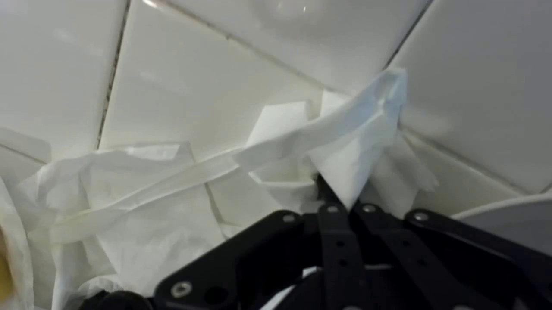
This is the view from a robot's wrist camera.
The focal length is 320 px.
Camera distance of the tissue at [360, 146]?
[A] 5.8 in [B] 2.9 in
A
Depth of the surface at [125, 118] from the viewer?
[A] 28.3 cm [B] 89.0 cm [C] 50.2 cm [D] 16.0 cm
D
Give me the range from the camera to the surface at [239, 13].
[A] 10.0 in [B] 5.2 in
B
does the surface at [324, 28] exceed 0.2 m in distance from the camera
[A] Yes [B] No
B
